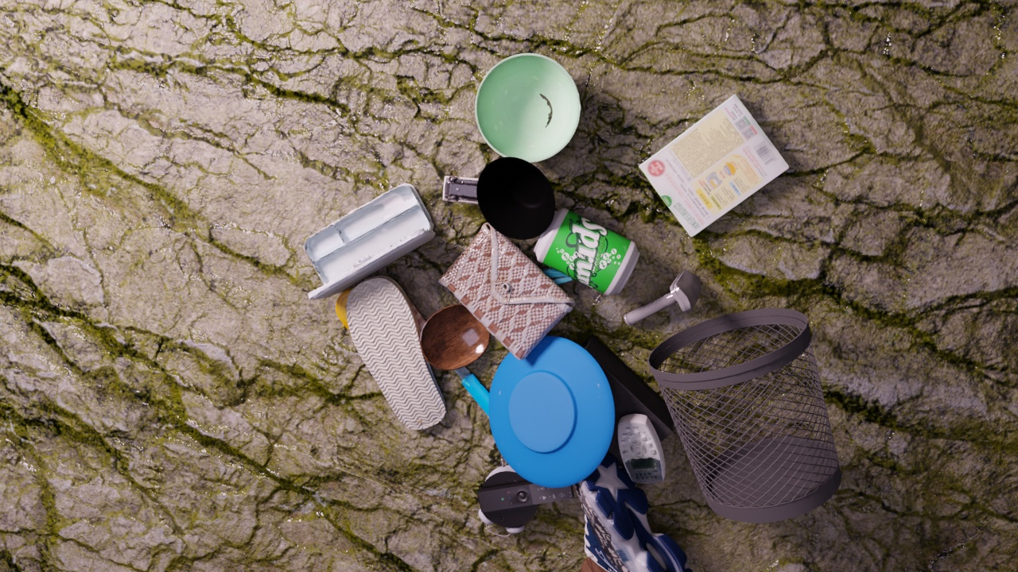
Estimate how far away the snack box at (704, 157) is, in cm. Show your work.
Opposite edges: (664, 203), (763, 130)
Physical size across the line of sight ≈ 17.8 cm
Size in pixels = √((763 - 664)² + (203 - 130)²) = 123 px
Focal length ≈ 730 px
Depth = focal length × physical size / size in pixels = 730 × 17.8 / 123 = 105.6 cm
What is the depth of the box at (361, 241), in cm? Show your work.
Opposite edges: (307, 296), (433, 223)
Physical size across the line of sight ≈ 22.1 cm
Size in pixels = √((433 - 307)² + (296 - 223)²) = 146 px
Depth = focal length × physical size / size in pixels = 730 × 22.1 / 146 = 110.5 cm
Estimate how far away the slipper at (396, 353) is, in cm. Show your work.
Opposite edges: (363, 281), (435, 424)
Physical size across the line of sight ≈ 25.4 cm
Size in pixels = √((435 - 363)² + (424 - 281)²) = 160 px
Depth = focal length × physical size / size in pixels = 730 × 25.4 / 160 = 115.9 cm
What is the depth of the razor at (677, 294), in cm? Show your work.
Opposite edges: (630, 325), (696, 275)
Physical size across the line of sight ≈ 12.3 cm
Size in pixels = √((696 - 630)² + (325 - 275)²) = 83 px
Depth = focal length × physical size / size in pixels = 730 × 12.3 / 83 = 108.2 cm
